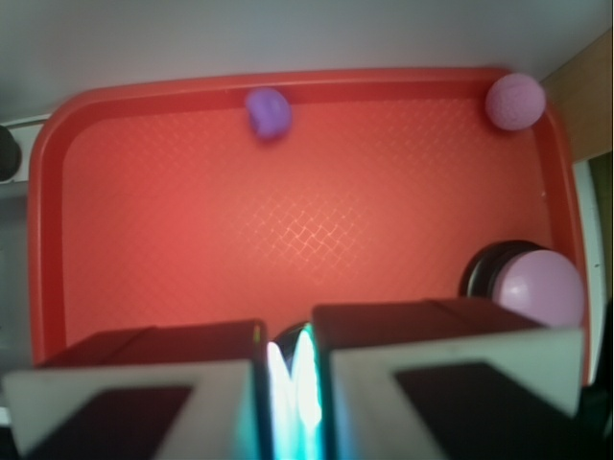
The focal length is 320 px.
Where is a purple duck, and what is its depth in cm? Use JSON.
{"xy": [267, 112], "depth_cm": 21.9}
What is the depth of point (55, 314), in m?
0.216
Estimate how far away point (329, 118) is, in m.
0.240
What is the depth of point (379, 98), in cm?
24.1
